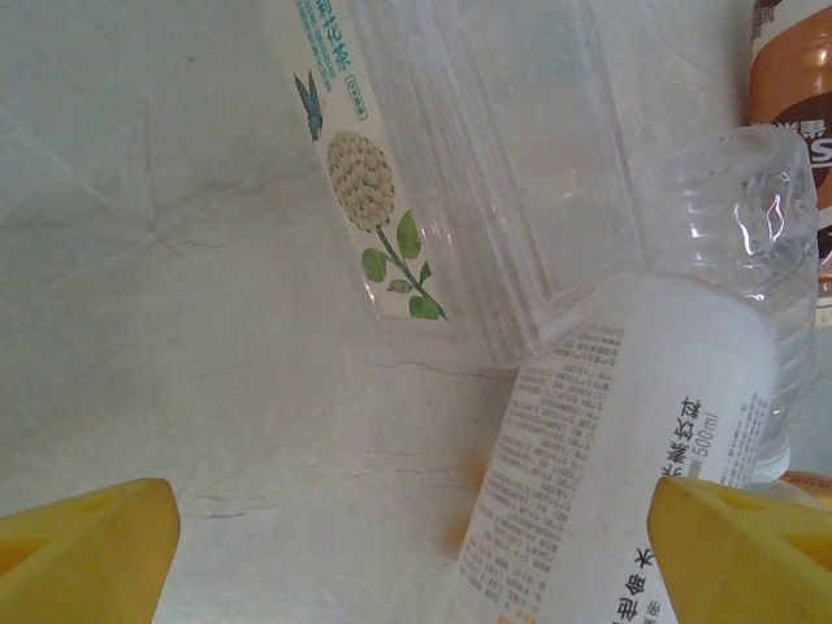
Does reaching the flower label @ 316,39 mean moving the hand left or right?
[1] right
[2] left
2
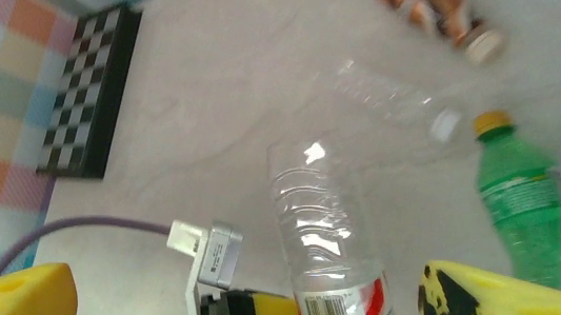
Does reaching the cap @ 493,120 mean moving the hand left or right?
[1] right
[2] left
1
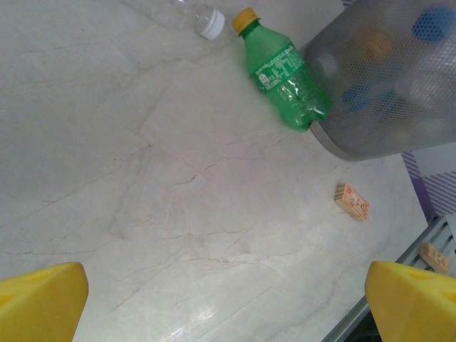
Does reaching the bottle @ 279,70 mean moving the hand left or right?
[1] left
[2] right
2
